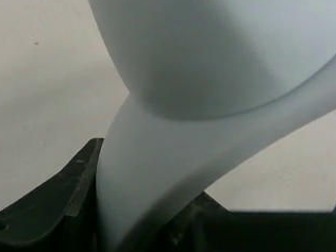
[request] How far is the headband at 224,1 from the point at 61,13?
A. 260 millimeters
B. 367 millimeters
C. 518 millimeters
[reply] B
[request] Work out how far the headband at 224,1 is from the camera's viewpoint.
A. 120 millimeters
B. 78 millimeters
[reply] B
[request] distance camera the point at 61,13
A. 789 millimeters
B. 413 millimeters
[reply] B
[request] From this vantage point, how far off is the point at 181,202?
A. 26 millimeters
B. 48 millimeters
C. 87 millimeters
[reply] C
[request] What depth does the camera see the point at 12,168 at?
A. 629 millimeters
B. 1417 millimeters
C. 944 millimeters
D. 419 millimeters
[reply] D
